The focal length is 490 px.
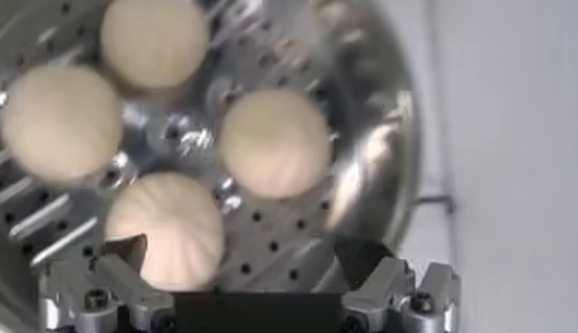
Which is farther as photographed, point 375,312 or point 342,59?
point 342,59

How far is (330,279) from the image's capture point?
351 mm

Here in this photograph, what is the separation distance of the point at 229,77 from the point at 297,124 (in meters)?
0.08

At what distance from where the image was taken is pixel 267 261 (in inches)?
13.74

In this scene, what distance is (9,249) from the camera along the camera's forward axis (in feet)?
0.96

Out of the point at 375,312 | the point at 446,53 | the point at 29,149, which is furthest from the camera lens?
the point at 446,53

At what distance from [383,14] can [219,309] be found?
240 mm

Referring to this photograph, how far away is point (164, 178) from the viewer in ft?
0.96

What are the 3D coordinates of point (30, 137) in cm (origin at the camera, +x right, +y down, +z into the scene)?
(-15.0, -1.6, 26.8)

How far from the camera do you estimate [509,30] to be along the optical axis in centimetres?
66.0

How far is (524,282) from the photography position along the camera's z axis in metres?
0.56

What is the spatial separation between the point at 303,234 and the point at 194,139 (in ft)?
0.34

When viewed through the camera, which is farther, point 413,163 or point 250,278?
point 250,278

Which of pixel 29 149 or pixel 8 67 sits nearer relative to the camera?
pixel 29 149

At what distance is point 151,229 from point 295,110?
120 mm

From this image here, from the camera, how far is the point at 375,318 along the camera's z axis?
0.15m

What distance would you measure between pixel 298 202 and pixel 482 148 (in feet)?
1.04

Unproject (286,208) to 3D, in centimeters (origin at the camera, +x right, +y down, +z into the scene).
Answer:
(-0.3, 3.0, 36.2)

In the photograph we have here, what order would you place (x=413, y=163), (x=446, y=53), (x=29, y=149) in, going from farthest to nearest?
(x=446, y=53), (x=413, y=163), (x=29, y=149)

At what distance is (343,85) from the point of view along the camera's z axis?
0.36 m

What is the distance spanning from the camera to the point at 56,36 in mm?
339

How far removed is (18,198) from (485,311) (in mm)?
454

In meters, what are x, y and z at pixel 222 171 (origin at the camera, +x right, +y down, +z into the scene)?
(-0.049, 0.003, 0.351)
